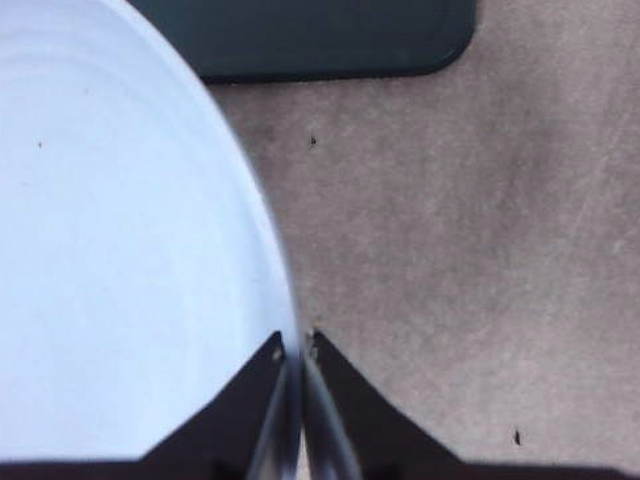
Q1. Which is closest to the camera between pixel (474, 375) and pixel (194, 4)?
A1. pixel (474, 375)

Q2. From where this photo was taken, how far away is pixel (465, 139)? Give it in inches.
A2. roughly 11.1 in

Q3. What's the camera depth reading for pixel (512, 269)? Give it in inches.
A3. roughly 10.5 in

Q4. Tell me the distance from the viewpoint to pixel (327, 321). Give it in inches.
A4. roughly 11.5 in

Q5. Distance of pixel (590, 152) from the lens? Give it in inches.
A5. roughly 10.3 in

